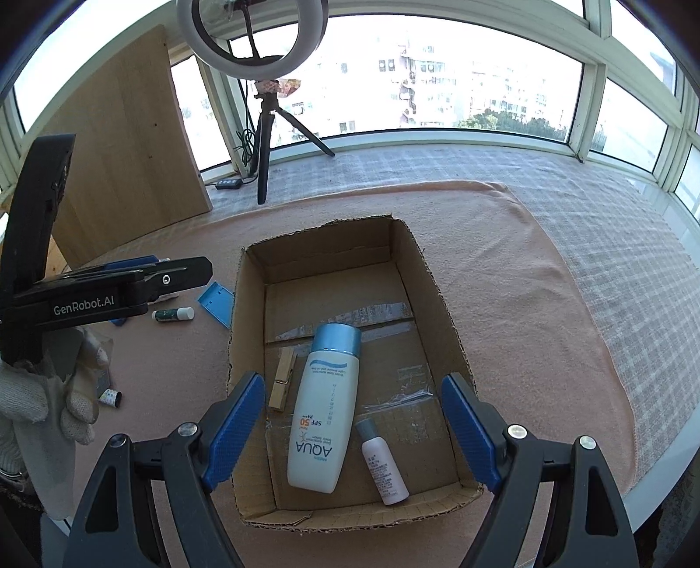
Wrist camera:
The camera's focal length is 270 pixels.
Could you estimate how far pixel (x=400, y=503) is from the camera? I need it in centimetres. It's about 16.0 centimetres away.
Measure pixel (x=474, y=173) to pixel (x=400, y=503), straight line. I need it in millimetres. Estimated: 519 millimetres.
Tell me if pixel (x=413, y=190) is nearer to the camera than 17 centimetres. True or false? false
